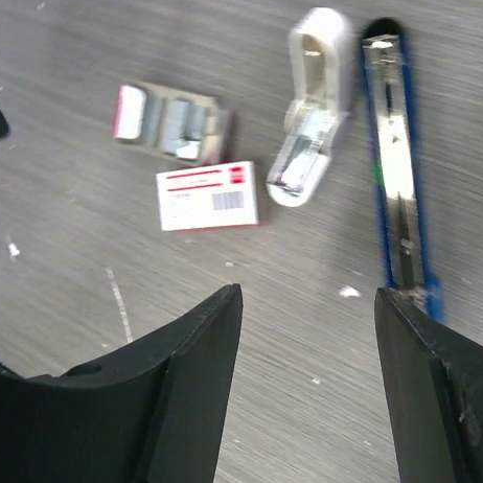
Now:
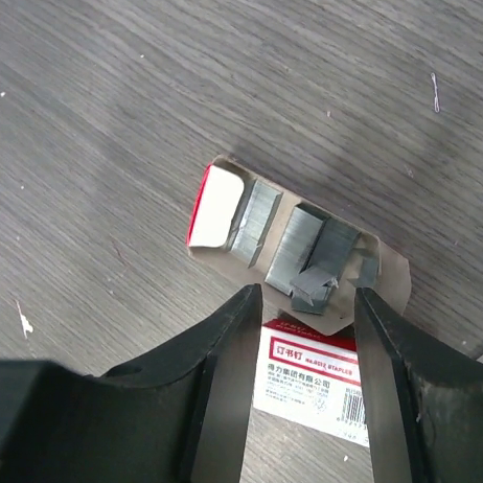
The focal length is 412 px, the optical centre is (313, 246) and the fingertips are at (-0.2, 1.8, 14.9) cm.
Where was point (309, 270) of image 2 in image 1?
[185, 135]
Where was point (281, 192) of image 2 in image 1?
[165, 95]
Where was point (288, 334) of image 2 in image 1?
[175, 171]
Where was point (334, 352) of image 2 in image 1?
[202, 171]
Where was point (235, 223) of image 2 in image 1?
[142, 121]
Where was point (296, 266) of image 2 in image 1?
[178, 134]
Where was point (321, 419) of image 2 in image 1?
[202, 220]
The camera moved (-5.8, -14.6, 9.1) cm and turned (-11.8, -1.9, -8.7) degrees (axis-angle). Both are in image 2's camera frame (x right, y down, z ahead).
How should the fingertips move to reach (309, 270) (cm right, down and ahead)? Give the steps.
Same point in image 1: (185, 135)
Lens distortion: small
With the camera's turn undone = (185, 135) rotated by (11.8, 1.9, 8.7) degrees = (216, 20)
Disparity in y = 20 − 270 = -250 px
Pixels from centre = 20 − 246 = -226 px
Depth = (focal length × move down − pixels from centre × move ahead) / disparity = (412 × (-14.6) − (-226) × 9.1) / (-250) = (-6015.2 − (-2056.6)) / (-250) = -3958.6 / (-250) = 15.8 cm
Right of the camera = (x − centre x) × depth / focal length = (309 − 313) × 15.8 / 412 = -0.2 cm
Down from the camera = (y − centre y) × depth / focal length = (270 − 246) × 15.8 / 412 = 0.9 cm
Offset = (right, down, depth) − fingertips = (-0.2, 0.9, 15.8) − (-0.2, 1.8, 14.9) = (0.0, -0.9, 0.9) cm
Would the fingertips close on that exact spot? maybe
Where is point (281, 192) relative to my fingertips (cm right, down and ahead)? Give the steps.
Same point in image 1: (165, 95)
Lens distortion: small
With the camera's turn undone = (165, 95) rotated by (11.8, 1.9, 8.7) degrees = (198, -31)
Disparity in y = -31 − 192 = -223 px
Pixels from centre = -31 − 246 = -277 px
Depth = (focal length × move down − pixels from centre × move ahead) / disparity = (412 × (-14.6) − (-277) × 9.1) / (-223) = (-6015.2 − (-2520.7)) / (-223) = -3494.5 / (-223) = 15.7 cm
Right of the camera = (x − centre x) × depth / focal length = (281 − 313) × 15.7 / 412 = -1.2 cm
Down from the camera = (y − centre y) × depth / focal length = (192 − 246) × 15.7 / 412 = -2.1 cm
Offset = (right, down, depth) − fingertips = (-1.2, -2.1, 15.7) − (-0.2, 1.8, 14.9) = (-1.0, -3.9, 0.8) cm
Would the fingertips close on that exact spot? no
